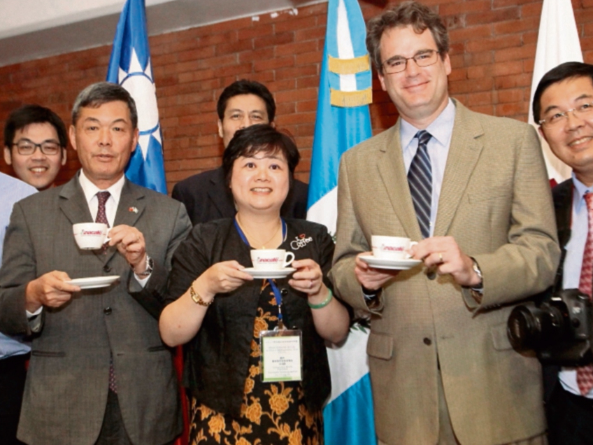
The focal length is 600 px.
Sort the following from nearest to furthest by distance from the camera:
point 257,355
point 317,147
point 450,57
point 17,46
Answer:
1. point 257,355
2. point 317,147
3. point 450,57
4. point 17,46

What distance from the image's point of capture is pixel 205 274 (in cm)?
196

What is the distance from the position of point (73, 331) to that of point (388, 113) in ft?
8.65

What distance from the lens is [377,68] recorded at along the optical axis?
2.11 meters

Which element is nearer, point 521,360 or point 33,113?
point 521,360

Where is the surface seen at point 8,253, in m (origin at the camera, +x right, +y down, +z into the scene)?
(-1.11, 0.12, 2.31)

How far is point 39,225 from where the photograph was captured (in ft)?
7.57

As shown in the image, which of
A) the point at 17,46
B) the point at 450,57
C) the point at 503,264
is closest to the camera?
the point at 503,264

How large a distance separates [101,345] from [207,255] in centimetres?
53

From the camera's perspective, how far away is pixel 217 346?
82.3 inches

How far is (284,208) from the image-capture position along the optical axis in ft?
10.5

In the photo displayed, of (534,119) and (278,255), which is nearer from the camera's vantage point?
(278,255)

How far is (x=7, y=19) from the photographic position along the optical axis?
16.4 feet

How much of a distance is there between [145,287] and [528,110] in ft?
8.58

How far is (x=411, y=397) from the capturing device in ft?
6.10

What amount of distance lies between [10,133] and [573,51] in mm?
3096

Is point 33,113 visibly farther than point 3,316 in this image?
Yes

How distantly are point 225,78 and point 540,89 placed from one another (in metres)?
2.81

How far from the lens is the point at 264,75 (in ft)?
14.7

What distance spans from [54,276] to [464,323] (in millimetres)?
1360

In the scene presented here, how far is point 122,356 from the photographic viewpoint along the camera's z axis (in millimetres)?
2220

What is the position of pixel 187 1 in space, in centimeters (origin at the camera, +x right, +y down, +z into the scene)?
(-78, -158, 437)

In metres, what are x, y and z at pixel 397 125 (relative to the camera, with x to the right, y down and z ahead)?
(0.36, -0.34, 2.14)
